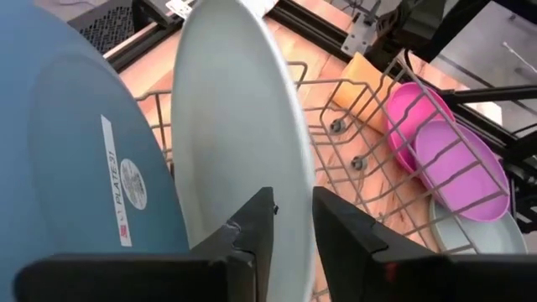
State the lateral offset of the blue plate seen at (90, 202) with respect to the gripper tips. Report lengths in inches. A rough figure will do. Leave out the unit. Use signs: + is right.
-4
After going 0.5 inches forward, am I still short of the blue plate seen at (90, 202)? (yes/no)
yes
